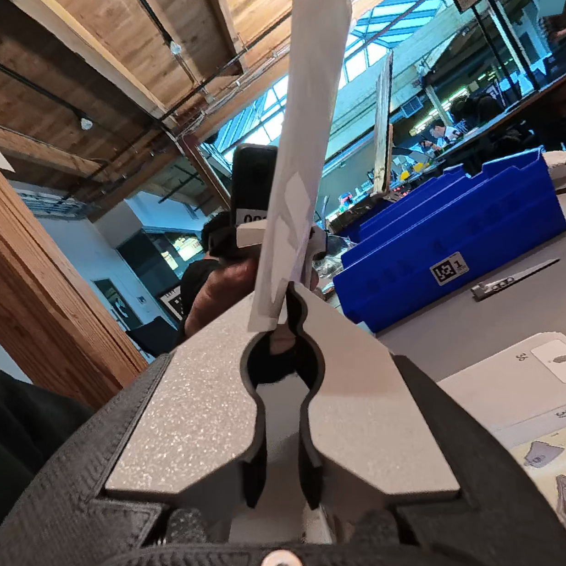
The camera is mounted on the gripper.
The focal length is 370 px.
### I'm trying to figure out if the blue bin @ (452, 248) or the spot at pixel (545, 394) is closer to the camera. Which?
spot at pixel (545, 394)

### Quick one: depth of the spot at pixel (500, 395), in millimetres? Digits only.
254

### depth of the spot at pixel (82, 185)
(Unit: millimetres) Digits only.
5057

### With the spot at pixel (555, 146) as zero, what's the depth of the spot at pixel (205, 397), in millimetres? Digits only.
-3241

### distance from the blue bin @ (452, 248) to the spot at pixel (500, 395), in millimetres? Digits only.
258

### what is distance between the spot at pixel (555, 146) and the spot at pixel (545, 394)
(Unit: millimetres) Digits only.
3965

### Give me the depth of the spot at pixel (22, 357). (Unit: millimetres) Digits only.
833

